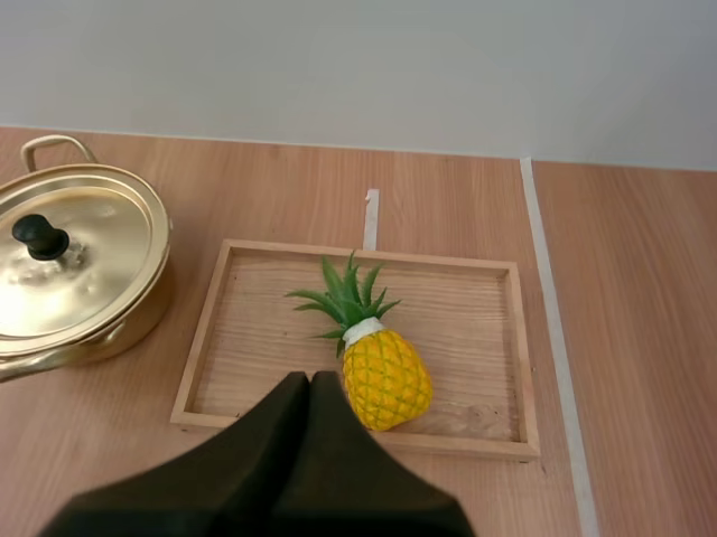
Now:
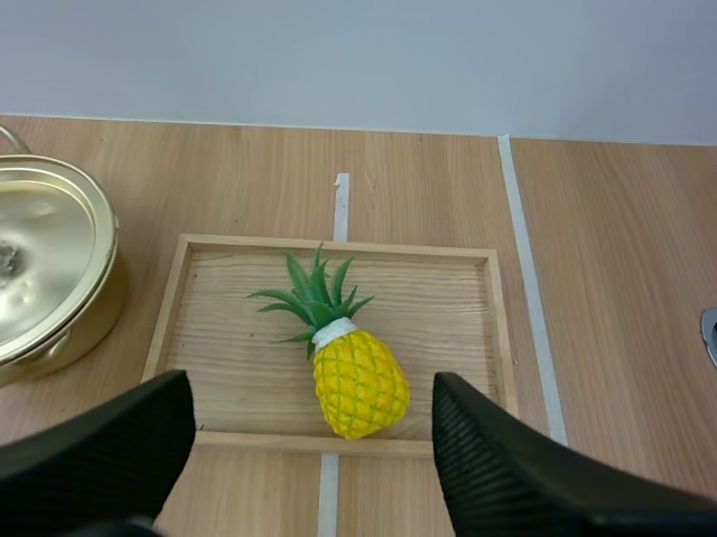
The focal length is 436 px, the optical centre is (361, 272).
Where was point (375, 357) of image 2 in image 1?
[402, 353]
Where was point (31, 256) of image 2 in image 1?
[96, 252]
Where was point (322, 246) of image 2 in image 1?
[353, 253]
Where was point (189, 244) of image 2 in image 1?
[231, 248]
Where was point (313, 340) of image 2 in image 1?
[343, 337]
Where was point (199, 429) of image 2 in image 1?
[236, 417]
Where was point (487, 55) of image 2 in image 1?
[511, 83]
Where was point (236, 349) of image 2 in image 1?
[271, 346]
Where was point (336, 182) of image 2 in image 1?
[367, 197]
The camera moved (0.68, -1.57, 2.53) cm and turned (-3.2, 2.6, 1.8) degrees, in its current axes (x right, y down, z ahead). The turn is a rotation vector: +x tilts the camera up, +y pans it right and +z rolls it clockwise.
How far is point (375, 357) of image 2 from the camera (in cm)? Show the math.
In image 1: (402, 353)
Lens distortion: small
Without the rotation = (402, 353) rotated by (3.2, -2.6, -1.8) degrees = (384, 327)
Parallax in y = 327 - 357 = -30 px
Pixels from centre = 327 - 272 = 55 px
Depth = (focal length * move down - pixels from centre * move ahead) / parallax = (436 * (-1.57) - 55 * 2.53) / (-30) = (-684.52 - 139.15) / (-30) = -823.67 / (-30) = 27.5 cm
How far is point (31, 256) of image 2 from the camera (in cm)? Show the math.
In image 1: (96, 252)
Lens distortion: small
Without the rotation = (96, 252) rotated by (3.2, -2.6, -1.8) degrees = (66, 236)
Parallax in x = 66 - 31 = 35 px
Pixels from centre = 66 - 361 = -295 px
Depth = (focal length * move right - pixels from centre * move ahead) / parallax = (436 * 0.68 - (-295) * 2.53) / 35 = (296.48 - (-746.35)) / 35 = 1042.83 / 35 = 29.8 cm
